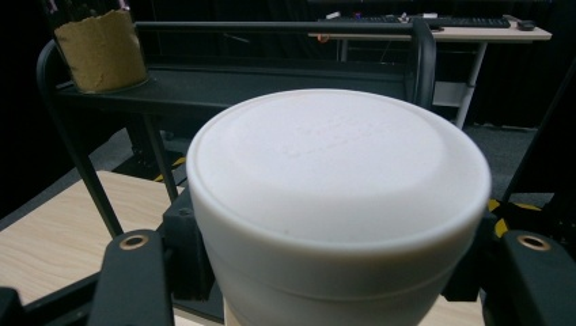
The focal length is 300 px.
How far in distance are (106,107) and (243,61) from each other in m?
0.132

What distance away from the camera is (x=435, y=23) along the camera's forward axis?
4.811ft

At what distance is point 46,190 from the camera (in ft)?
4.210

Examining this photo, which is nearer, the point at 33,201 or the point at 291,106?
the point at 291,106

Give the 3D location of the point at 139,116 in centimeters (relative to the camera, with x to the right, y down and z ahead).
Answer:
(-81.2, -25.5, 161.1)

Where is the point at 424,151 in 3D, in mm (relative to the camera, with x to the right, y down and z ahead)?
(31, -3, 67)

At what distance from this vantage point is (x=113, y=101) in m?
0.228

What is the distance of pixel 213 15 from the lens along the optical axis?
1.516 m

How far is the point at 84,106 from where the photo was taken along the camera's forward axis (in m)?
0.242

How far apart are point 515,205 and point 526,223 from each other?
0.114m

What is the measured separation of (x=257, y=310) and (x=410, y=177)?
4.3 centimetres

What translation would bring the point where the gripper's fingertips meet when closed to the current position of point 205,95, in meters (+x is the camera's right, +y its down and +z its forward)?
(-0.070, -0.057, 0.108)

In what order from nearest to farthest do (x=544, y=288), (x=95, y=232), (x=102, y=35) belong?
(x=544, y=288) → (x=102, y=35) → (x=95, y=232)

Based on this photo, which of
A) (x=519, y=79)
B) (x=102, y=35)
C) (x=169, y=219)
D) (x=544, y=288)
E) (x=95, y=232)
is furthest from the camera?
(x=519, y=79)

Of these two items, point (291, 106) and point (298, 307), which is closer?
point (298, 307)

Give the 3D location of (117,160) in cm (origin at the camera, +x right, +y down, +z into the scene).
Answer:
(-99.4, -1.1, 171.7)

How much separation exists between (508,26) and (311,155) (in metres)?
1.779

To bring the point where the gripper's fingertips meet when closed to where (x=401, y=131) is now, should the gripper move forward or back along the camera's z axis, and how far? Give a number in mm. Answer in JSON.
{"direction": "back", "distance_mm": 38}

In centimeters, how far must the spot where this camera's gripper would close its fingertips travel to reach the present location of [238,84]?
15.5

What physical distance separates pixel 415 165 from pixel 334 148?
0.058 ft

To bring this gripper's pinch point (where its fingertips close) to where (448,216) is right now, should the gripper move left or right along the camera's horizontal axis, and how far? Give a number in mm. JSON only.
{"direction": "right", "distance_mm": 20}

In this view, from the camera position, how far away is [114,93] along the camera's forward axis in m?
0.233

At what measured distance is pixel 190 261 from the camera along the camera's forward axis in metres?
0.075

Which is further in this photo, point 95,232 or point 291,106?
point 95,232

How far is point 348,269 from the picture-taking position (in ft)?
0.161

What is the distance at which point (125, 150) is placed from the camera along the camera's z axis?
71.96 inches
